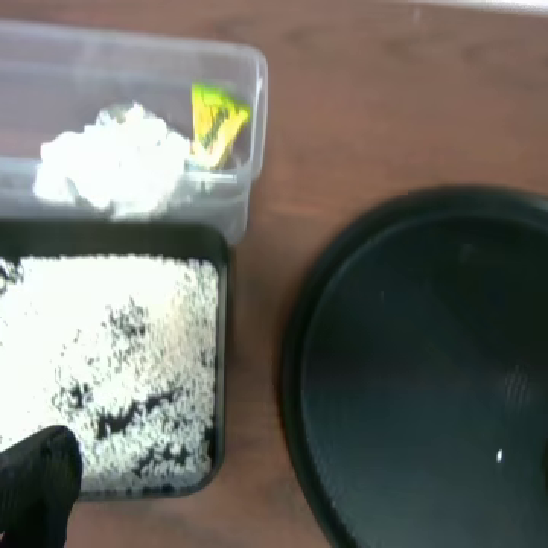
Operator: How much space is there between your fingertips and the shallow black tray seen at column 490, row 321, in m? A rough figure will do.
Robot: Right now, the shallow black tray seen at column 490, row 321 is 0.34 meters from the gripper tips.
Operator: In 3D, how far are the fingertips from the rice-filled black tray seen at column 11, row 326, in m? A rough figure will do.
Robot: The Euclidean distance from the gripper fingertips to the rice-filled black tray seen at column 11, row 326 is 0.33 meters.
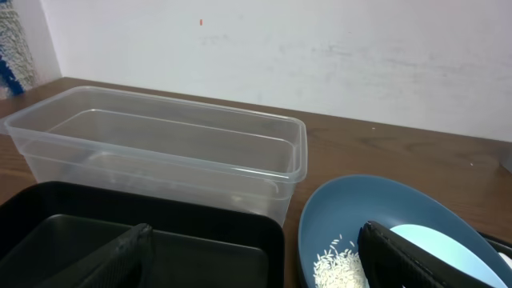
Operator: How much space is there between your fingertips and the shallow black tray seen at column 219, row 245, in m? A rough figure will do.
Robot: Right now, the shallow black tray seen at column 219, row 245 is 0.21 meters from the gripper tips.
